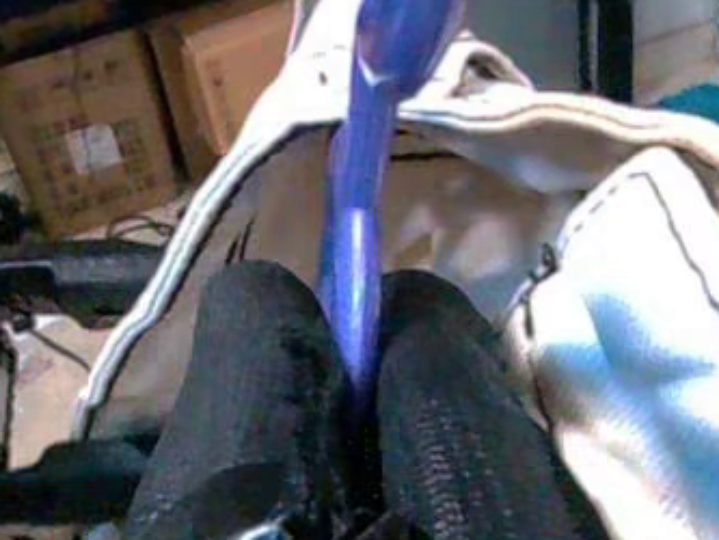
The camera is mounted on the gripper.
Q: between the surface at <571, 141> and the surface at <441, 27> which is further from camera
Use a full sentence.
A: Looking at the surface at <571, 141> and the surface at <441, 27>, the one further back is the surface at <571, 141>.
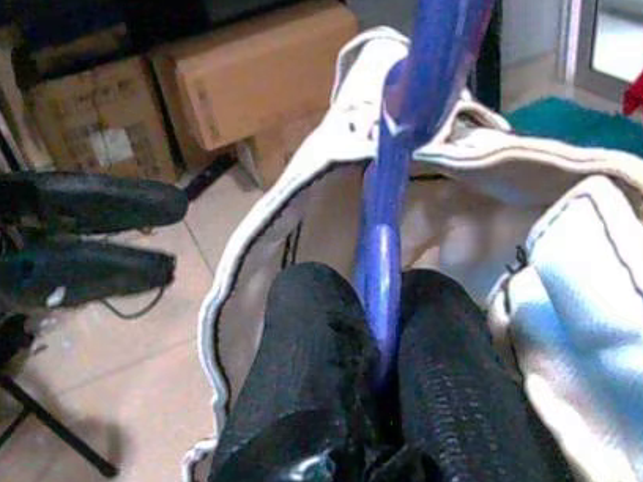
Q: between the surface at <55, 476> and the surface at <131, 218> which is further from camera
Use a full sentence.
A: Looking at the surface at <55, 476> and the surface at <131, 218>, the one further back is the surface at <55, 476>.
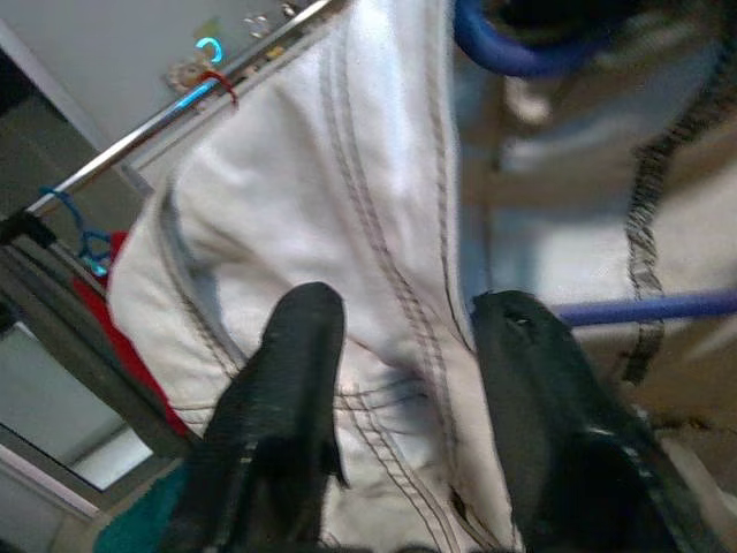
Q: between the surface at <636, 510> and the surface at <396, 355> which is further from camera
Use a full sentence.
A: Looking at the surface at <636, 510> and the surface at <396, 355>, the one further back is the surface at <396, 355>.
